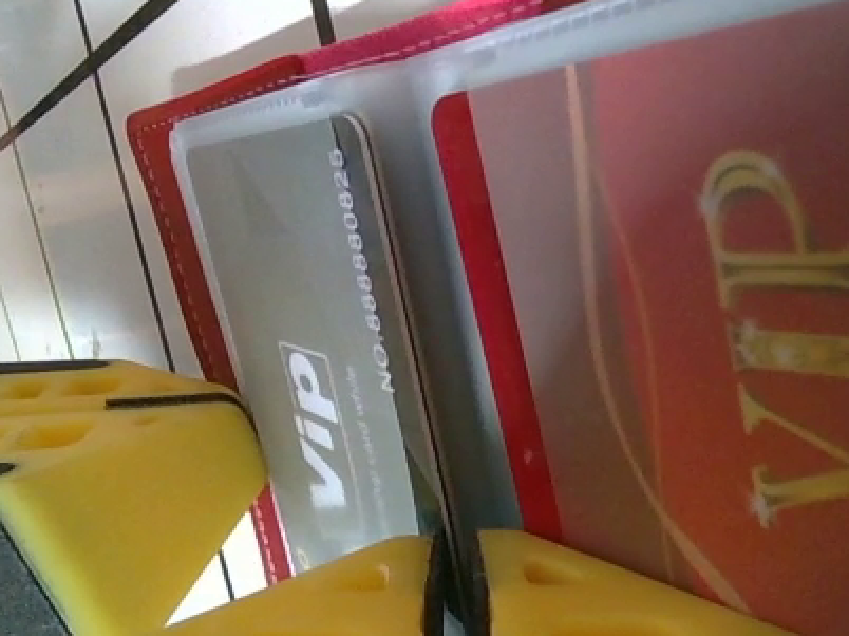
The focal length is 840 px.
**how do i move the hand so it points straight at the red VIP card located at (788, 258), left/right and up/down
Roughly is fine.**
right 1 inch; up 2 inches

**Given the gripper's current pointing direction, how far ahead of the fingertips is the grey VIP card located at (286, 201)? Roughly is fine.**
1 inch

**So if I just push forward from here, do I pass within 2 inches of the grey VIP card located at (286, 201)?**
yep

